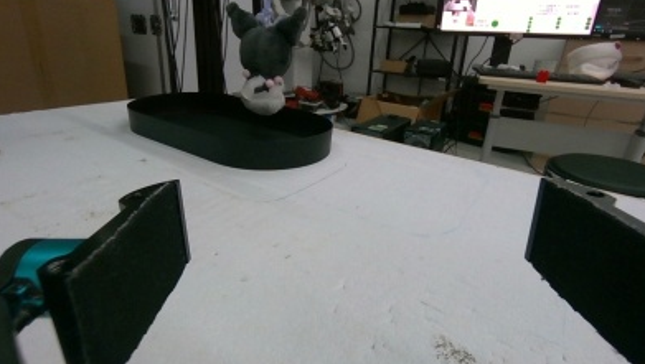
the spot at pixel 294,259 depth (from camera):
22.2 cm
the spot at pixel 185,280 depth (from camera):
19.9 cm
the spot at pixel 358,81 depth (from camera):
333.4 cm
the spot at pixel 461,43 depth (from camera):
280.5 cm
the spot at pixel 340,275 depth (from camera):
21.0 cm
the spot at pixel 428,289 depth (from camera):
20.3 cm
